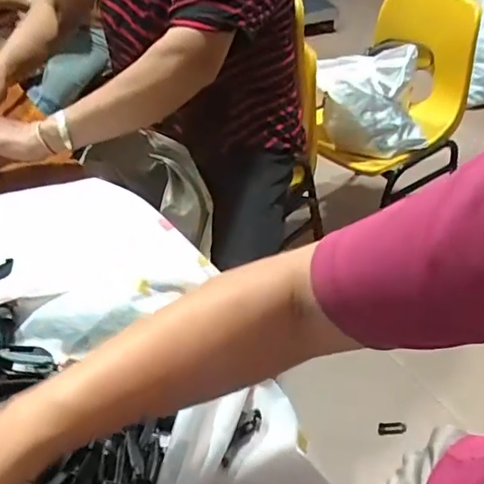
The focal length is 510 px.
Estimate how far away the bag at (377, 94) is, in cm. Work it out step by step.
Endpoints: (389, 48), (389, 158)
Actual size ≈ 26.2 cm
Size in the image = 158 − 48 = 110 px
Distance = focal length × actual size / size in the image = 510 × 26.2 / 110 = 121.5 cm
